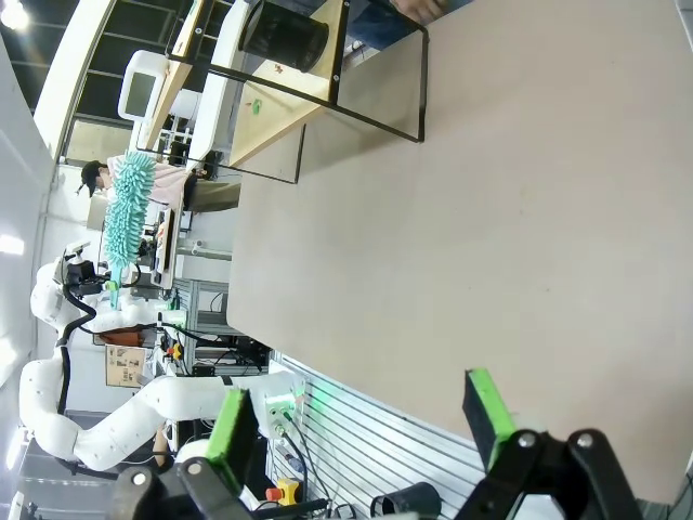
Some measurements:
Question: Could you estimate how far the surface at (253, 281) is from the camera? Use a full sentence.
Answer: In camera coordinates, the surface at (253, 281) has a depth of 1.020 m.

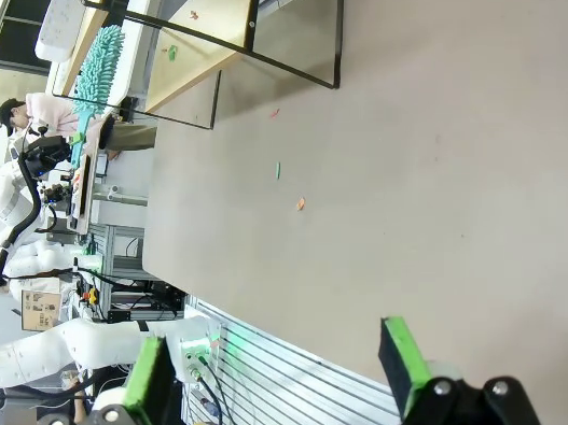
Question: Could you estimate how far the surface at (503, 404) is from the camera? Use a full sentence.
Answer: In camera coordinates, the surface at (503, 404) has a depth of 0.082 m.

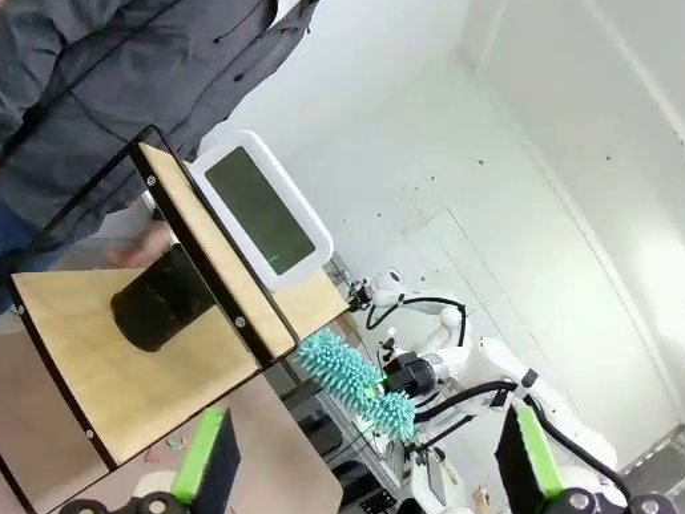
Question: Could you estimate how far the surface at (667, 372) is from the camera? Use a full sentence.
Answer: In camera coordinates, the surface at (667, 372) has a depth of 3.212 m.

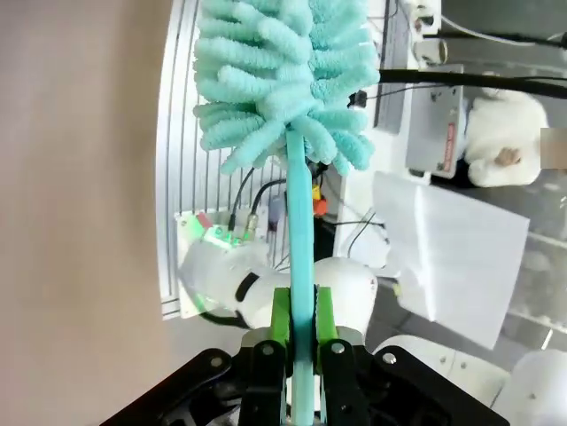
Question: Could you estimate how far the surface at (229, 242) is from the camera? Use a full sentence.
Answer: In camera coordinates, the surface at (229, 242) has a depth of 0.648 m.

